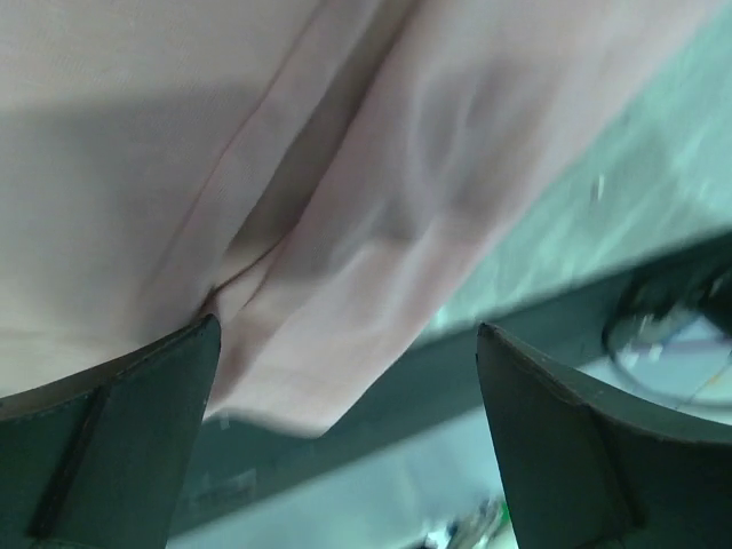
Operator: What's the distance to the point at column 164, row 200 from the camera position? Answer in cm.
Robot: 12 cm
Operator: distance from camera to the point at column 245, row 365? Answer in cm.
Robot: 19 cm
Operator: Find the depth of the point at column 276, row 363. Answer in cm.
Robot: 20 cm
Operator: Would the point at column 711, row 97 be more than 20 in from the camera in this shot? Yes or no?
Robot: No
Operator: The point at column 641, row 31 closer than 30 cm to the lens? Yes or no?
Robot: Yes
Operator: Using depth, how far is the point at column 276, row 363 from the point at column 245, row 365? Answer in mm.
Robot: 16 mm
